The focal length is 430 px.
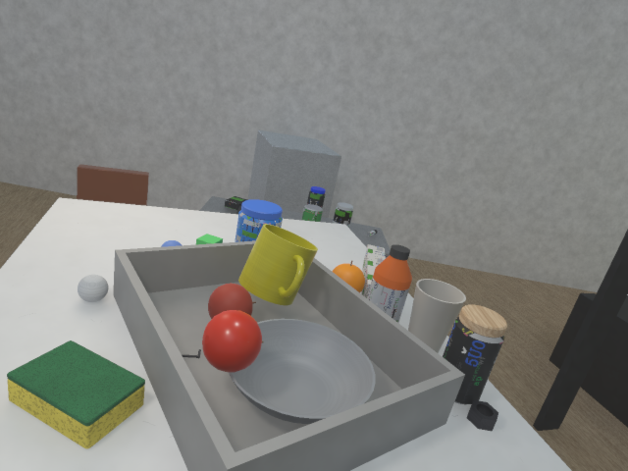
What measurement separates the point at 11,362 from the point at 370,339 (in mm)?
441

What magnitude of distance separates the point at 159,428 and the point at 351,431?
0.197 metres

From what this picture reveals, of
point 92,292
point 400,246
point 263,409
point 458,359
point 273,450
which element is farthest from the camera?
point 400,246

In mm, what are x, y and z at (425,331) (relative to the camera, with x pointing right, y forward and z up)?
(167, 641, -143)

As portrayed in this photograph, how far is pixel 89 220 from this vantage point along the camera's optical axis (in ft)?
2.880

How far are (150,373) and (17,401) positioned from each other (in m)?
0.126

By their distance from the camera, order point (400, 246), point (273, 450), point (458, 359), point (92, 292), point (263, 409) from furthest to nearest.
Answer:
1. point (400, 246)
2. point (92, 292)
3. point (458, 359)
4. point (263, 409)
5. point (273, 450)

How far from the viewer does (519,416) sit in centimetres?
56.7

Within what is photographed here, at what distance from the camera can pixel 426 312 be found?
0.630 meters

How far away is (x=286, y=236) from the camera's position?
2.261 ft

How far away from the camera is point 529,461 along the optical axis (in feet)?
1.624

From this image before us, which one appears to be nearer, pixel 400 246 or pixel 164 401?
pixel 164 401

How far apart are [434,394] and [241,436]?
0.213 m

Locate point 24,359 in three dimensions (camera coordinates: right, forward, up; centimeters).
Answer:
(-33.1, 48.9, -14.2)

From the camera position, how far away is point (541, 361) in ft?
7.904

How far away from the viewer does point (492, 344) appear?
527mm

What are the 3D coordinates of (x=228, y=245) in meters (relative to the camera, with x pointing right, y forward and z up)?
(-0.143, 0.710, -0.017)

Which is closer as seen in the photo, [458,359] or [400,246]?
[458,359]

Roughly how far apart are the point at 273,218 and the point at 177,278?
203 mm

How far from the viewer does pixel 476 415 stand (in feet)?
1.739

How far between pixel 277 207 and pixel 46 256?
15.69 inches

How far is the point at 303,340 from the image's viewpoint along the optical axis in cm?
58.4
